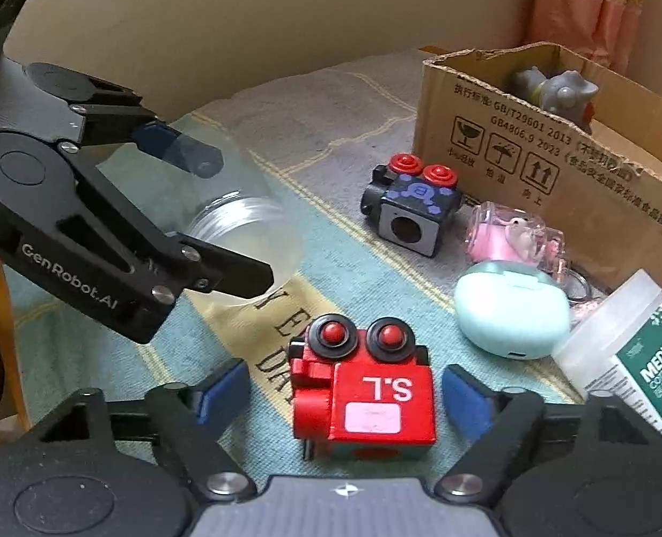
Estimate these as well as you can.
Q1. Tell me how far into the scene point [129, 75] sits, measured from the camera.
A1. Roughly 12.4 inches

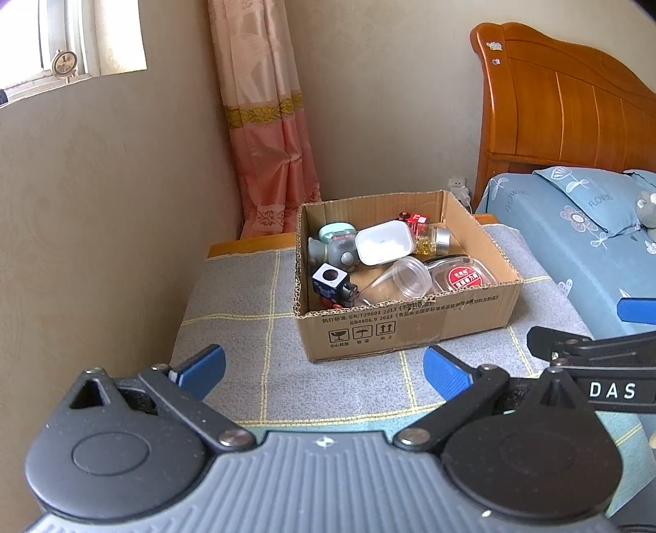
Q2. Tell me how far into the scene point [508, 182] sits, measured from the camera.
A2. Roughly 36.1 inches

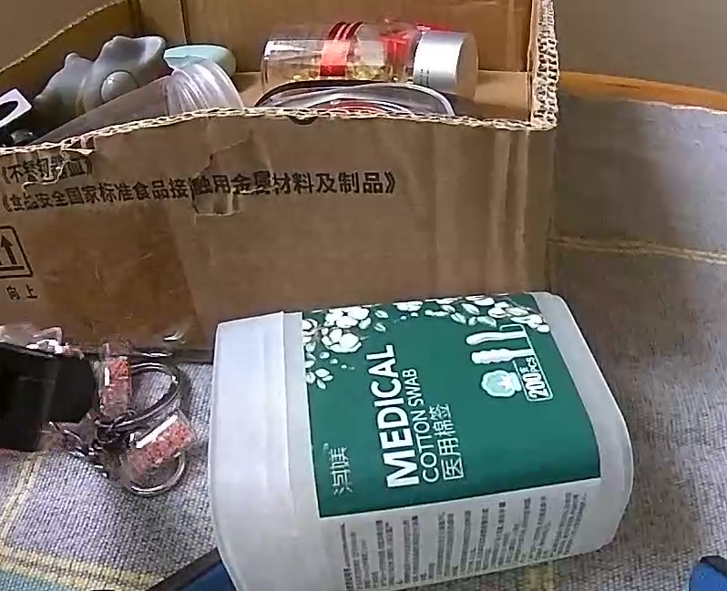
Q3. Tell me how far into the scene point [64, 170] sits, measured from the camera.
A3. Roughly 6.8 inches

